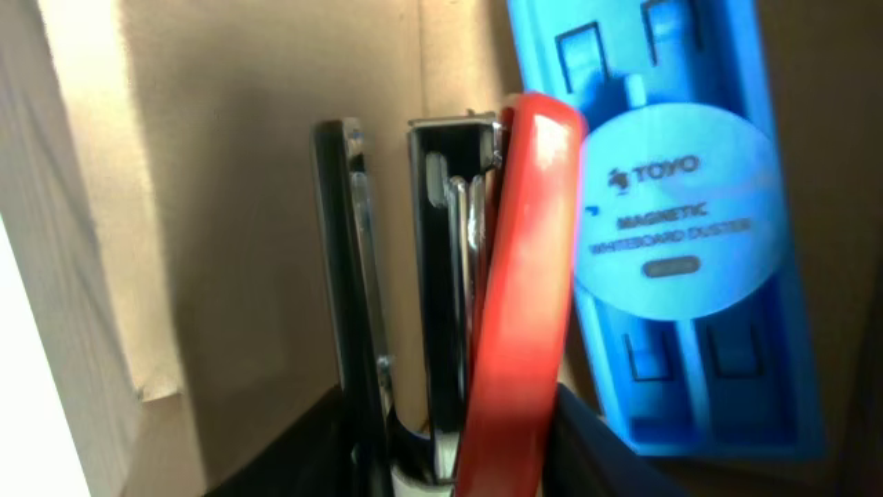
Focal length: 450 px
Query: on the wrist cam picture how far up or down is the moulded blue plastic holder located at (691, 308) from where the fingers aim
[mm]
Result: up 12 mm
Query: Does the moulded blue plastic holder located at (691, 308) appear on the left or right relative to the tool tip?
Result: right
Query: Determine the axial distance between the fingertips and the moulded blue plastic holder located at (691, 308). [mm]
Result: ~20 mm
